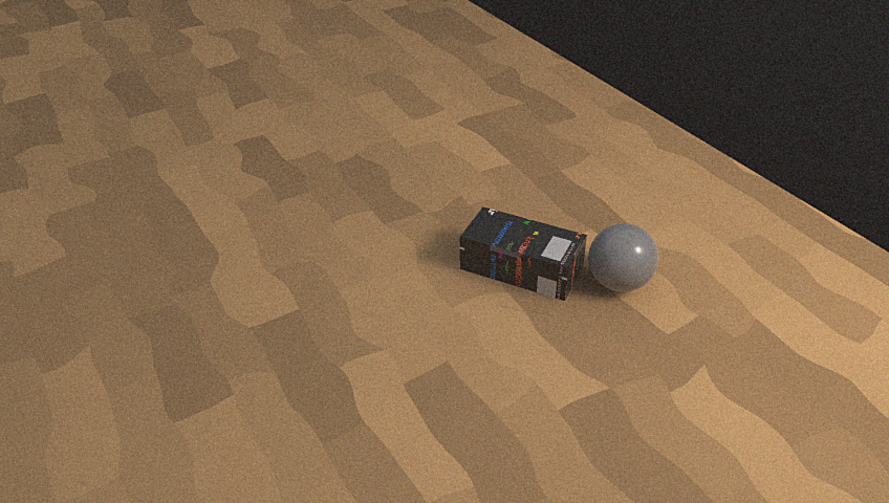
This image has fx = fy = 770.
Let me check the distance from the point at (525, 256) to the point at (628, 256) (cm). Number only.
6.1
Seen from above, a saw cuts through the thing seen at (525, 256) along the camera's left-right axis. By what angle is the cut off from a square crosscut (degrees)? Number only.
63
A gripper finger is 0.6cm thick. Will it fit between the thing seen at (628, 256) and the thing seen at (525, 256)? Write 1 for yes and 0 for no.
0
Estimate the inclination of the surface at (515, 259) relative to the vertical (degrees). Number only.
0
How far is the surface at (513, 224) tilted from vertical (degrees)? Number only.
90
